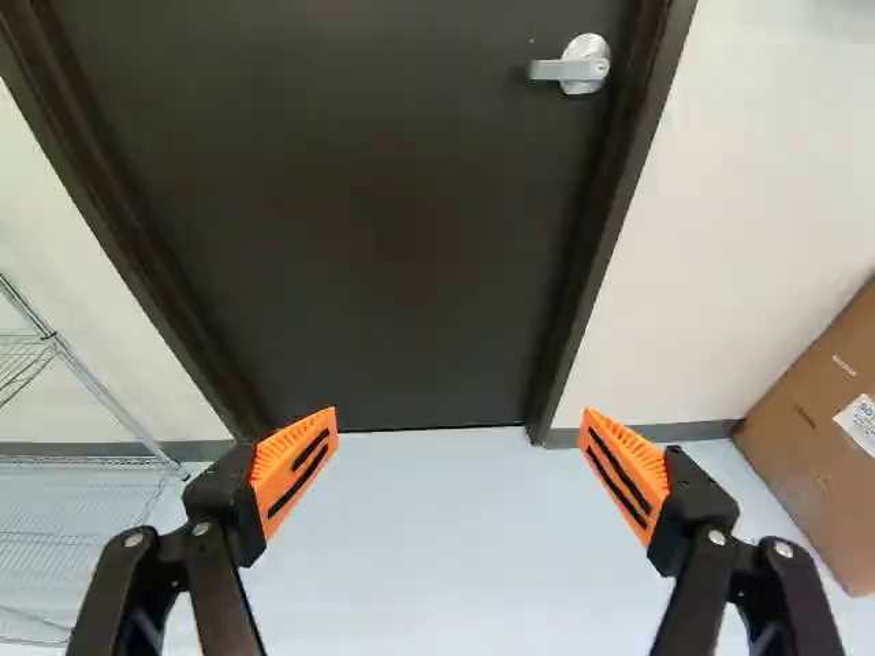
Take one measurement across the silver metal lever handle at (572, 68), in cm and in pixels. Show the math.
Physical span ~ 7.0 cm
Edge pixels: (563, 52), (585, 91)
Apparent span = sqrt((585 - 563)**2 + (91 - 52)**2) = 45 px
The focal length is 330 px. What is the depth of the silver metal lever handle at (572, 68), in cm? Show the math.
Distance = focal length * physical span / apparent span = 330 * 7.0 / 45 = 51.3 cm
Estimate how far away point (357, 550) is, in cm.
88.7
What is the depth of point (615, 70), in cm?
54.7
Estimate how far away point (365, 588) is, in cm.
82.1
